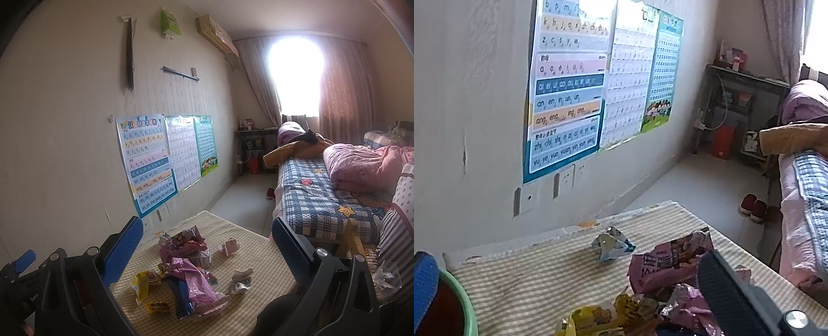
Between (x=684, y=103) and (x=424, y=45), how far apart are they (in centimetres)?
179.9

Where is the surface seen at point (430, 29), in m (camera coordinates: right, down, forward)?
(-0.333, -0.254, 0.462)

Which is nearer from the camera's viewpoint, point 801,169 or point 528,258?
point 528,258

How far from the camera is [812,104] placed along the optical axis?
1905 millimetres

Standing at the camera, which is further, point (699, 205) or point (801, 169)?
point (699, 205)

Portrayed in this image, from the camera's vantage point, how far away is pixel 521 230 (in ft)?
3.009

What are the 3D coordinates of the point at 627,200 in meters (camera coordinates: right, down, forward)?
(0.033, 0.160, 1.604)

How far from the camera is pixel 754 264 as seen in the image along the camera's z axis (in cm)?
60.0

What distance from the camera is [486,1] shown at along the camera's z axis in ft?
1.802

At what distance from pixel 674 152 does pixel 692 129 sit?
42.8 cm

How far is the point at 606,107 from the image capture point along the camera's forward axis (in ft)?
3.750

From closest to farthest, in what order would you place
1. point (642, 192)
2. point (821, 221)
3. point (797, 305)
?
1. point (797, 305)
2. point (821, 221)
3. point (642, 192)

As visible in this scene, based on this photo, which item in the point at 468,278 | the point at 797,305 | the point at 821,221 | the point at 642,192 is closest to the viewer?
the point at 468,278

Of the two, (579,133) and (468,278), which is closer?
(468,278)

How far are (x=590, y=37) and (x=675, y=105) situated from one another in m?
1.086

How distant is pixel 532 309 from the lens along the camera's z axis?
0.410 metres

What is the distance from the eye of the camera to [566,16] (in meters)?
0.786

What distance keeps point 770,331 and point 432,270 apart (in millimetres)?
110

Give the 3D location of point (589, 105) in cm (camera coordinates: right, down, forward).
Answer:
(-10.1, -20.6, 104.2)

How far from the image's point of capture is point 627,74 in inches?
47.86

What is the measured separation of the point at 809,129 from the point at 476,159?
1.556 metres

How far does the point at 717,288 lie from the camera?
9.7 cm

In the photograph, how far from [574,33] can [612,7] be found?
225 millimetres
